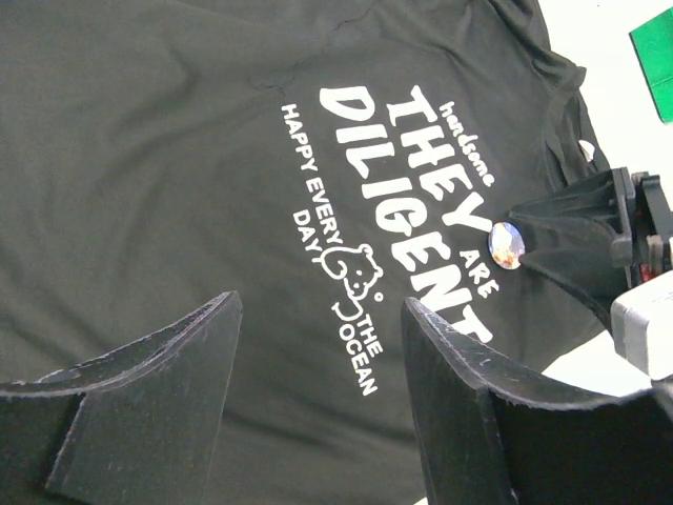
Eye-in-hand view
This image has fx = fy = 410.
**Question:** point (35, 249) further from lens than point (584, 140)
**Answer:** no

**Question:** Is the separation between point (348, 38) and the camera under 15 centimetres?
**Answer:** no

**Question:** Check whether the distance from the camera to point (481, 228) exceeds 60 centimetres.
**Answer:** no

**Question:** So how far away from us is point (72, 207) in this picture? Tell me briefly.
**Answer:** I'd estimate 26.7 centimetres.

**Question:** What distance separates point (393, 133) from the camera? Tell me briefly.
**Answer:** Approximately 36.3 centimetres.

**Question:** Determine whether point (385, 259) is located at a distance greater than 80 centimetres from the camera.
**Answer:** no

**Question:** Please compute the straight-line distance between point (584, 140) and point (481, 228). Tell me briefly.
**Answer:** Looks like 18.3 centimetres.

